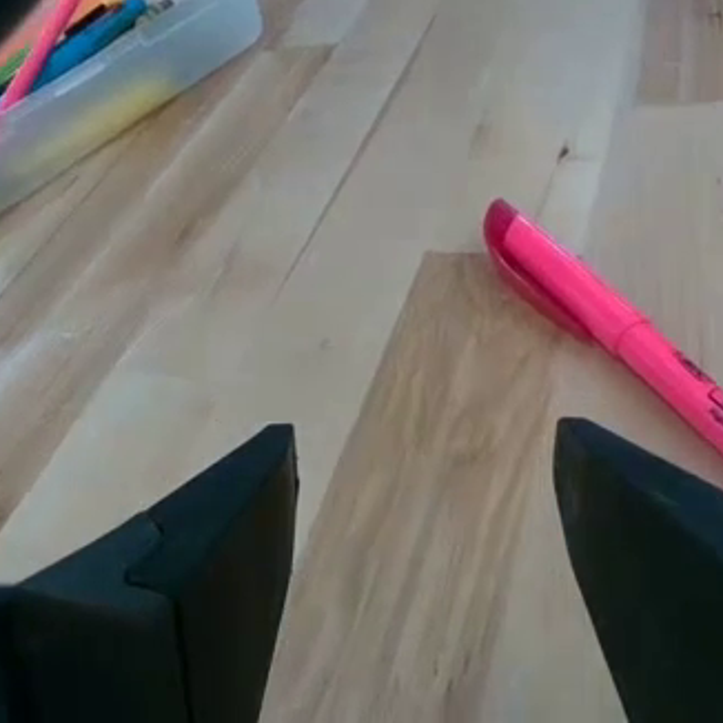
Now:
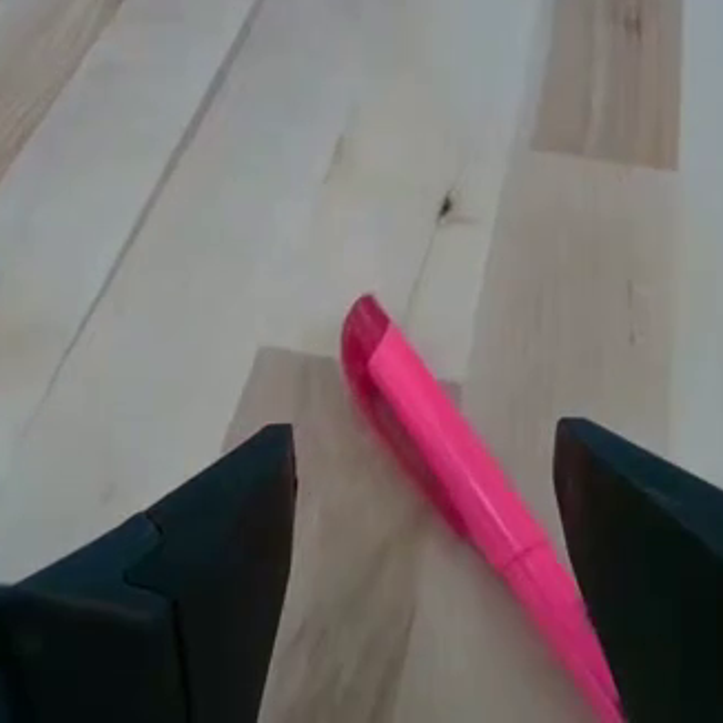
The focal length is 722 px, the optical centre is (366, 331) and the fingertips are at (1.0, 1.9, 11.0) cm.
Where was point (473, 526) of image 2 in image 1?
[592, 324]
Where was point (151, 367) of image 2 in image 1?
[347, 274]
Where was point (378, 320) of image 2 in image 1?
[511, 213]
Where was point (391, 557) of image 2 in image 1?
[531, 361]
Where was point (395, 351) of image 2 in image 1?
[525, 227]
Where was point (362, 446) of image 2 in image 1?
[504, 300]
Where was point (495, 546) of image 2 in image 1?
[610, 329]
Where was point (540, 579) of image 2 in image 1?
[645, 342]
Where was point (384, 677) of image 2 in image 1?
[530, 434]
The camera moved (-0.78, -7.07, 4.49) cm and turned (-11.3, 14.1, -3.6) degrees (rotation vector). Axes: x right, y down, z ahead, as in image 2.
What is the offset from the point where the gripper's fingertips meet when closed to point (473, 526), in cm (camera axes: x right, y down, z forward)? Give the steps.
Match in image 1: (592, 324)
Lens distortion: small
With the camera's turn undone = (592, 324) rotated by (11.3, -14.1, 3.6) degrees = (414, 191)
Parallax in y = 191 − 526 = -335 px
Pixels from centre = 191 − 331 = -140 px
Depth = (focal length × move down − pixels from centre × move ahead) / parallax = (722 × (-7.07) − (-140) × 4.49) / (-335) = (-5104.54 − (-628.6)) / (-335) = -4475.94 / (-335) = 13.4 cm
Right of the camera = (x − centre x) × depth / focal length = (473 − 366) × 13.4 / 722 = 2.0 cm
Down from the camera = (y − centre y) × depth / focal length = (526 − 331) × 13.4 / 722 = 3.6 cm
From the fingertips = (right, down, depth) − fingertips = (2.0, 3.6, 13.4) − (1.0, 1.9, 11.0) = (1.0, 1.7, 2.4) cm
Is that point where the fingertips would close? no
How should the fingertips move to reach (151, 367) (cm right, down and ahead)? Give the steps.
Match in image 1: (347, 274)
Lens distortion: small
With the camera's turn undone = (347, 274) rotated by (11.3, -14.1, 3.6) degrees = (168, 114)
Parallax in y = 114 − 367 = -253 px
Pixels from centre = 114 − 331 = -217 px
Depth = (focal length × move down − pixels from centre × move ahead) / parallax = (722 × (-7.07) − (-217) × 4.49) / (-253) = (-5104.54 − (-974.33)) / (-253) = -4130.21 / (-253) = 16.3 cm
Right of the camera = (x − centre x) × depth / focal length = (151 − 366) × 16.3 / 722 = -4.9 cm
Down from the camera = (y − centre y) × depth / focal length = (367 − 331) × 16.3 / 722 = 0.8 cm
From the fingertips = (right, down, depth) − fingertips = (-4.9, 0.8, 16.3) − (1.0, 1.9, 11.0) = (-5.9, -1.1, 5.3) cm
Is that point where the fingertips would close? no
